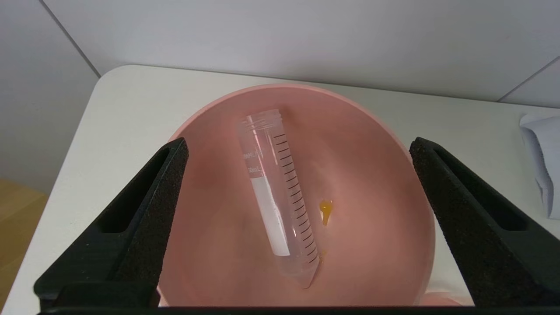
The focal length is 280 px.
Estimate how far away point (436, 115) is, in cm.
26.6
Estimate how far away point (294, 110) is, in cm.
18.8
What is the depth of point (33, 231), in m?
0.892
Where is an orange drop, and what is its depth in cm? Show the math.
Pixel: (327, 209)
Edges: (326, 200), (326, 225)
Span in the image = 225 - 200 = 25 px
True span ≈ 1.8 cm
Depth = focal length · true span / span in the image = 280 · 1.8 / 25 = 20.2 cm
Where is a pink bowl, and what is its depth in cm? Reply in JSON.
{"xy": [384, 144], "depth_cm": 16.9}
